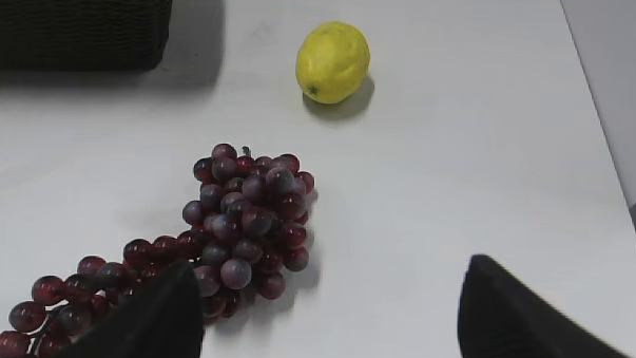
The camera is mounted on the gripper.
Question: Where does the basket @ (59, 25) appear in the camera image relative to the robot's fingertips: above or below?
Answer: Above

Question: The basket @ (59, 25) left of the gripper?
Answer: Yes

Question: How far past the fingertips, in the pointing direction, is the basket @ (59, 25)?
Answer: About 13.0 inches

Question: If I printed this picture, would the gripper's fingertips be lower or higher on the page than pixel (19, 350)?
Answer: Higher

